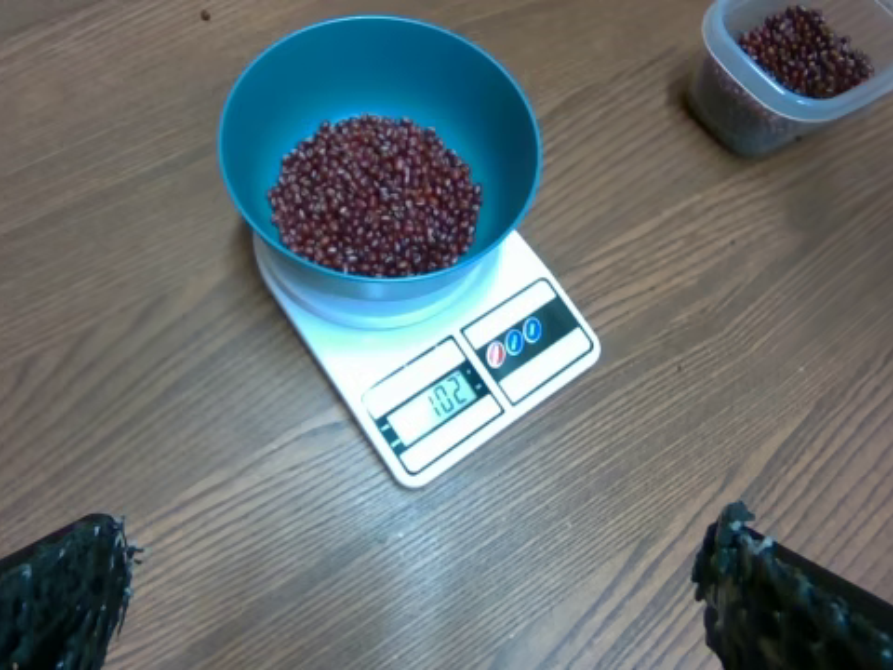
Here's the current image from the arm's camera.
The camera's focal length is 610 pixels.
Input: My fingers vs the white scale seen at x=447, y=361: how far apart, left to right in m?
Output: Right by 0.015 m
Input: How far forward, along the gripper's axis, is the white scale seen at x=447, y=361 from the tips of the jaws in m?
Output: About 0.243 m
